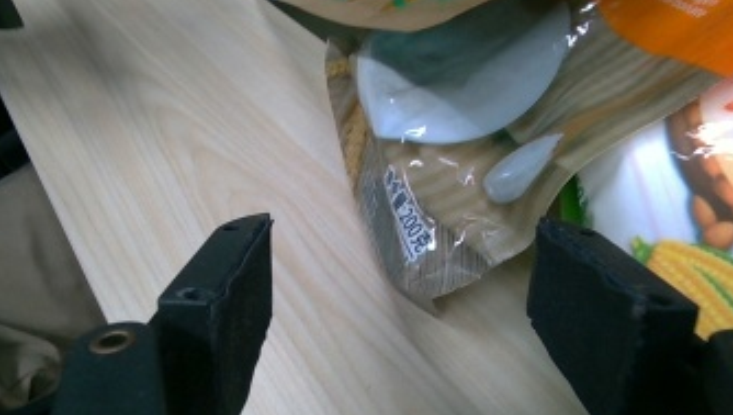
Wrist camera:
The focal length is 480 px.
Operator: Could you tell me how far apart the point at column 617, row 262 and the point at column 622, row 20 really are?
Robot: 107 mm
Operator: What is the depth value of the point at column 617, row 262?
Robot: 79 mm
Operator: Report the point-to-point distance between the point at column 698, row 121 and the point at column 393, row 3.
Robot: 110 mm
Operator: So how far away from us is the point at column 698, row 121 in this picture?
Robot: 116 mm
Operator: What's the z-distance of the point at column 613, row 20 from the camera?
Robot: 154 mm
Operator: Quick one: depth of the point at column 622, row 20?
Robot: 152 mm
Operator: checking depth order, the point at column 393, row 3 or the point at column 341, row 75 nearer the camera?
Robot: The point at column 393, row 3
